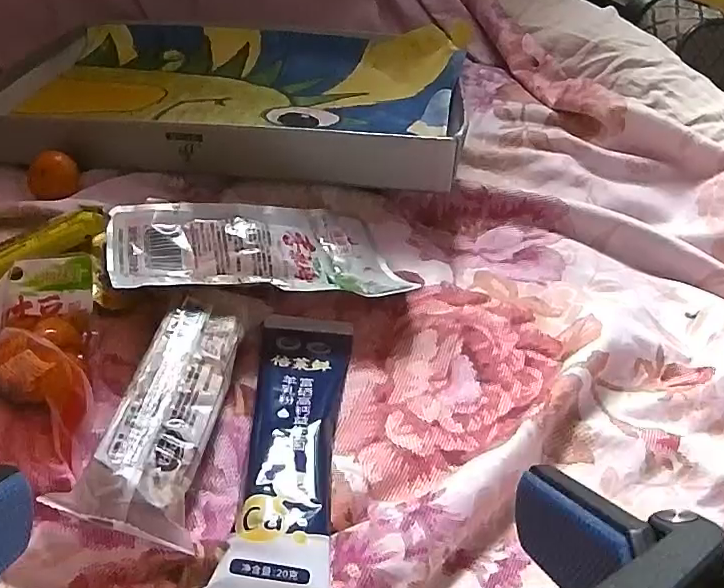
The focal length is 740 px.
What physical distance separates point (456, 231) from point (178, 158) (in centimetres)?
18.2

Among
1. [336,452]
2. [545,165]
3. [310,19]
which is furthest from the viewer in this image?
[310,19]

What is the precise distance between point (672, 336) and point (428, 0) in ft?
1.49

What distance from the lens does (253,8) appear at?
730 millimetres

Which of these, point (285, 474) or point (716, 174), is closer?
point (285, 474)

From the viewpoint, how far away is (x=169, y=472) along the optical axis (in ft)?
0.89

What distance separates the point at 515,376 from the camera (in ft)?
1.20

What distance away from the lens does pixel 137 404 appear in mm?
289

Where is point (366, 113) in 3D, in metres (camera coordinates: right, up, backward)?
(0.005, 0.137, -0.560)

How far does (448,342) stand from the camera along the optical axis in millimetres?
384

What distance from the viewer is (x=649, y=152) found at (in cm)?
52.1

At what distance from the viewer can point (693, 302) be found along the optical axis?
1.393 ft

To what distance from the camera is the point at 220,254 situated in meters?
0.39

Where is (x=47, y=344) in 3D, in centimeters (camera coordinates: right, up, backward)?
(-13.8, -2.3, -30.9)

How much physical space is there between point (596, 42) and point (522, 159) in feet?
0.55

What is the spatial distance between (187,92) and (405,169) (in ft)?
0.77

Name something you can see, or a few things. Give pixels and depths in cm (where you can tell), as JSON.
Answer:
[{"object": "shallow grey box", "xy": [206, 148], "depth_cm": 44.5}, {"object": "clear wrapped bar", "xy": [171, 404]}, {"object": "dark blue sachet", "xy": [291, 454], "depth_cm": 30.1}, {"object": "flat clear pouch", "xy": [246, 248]}]

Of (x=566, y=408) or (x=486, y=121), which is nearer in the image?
(x=566, y=408)
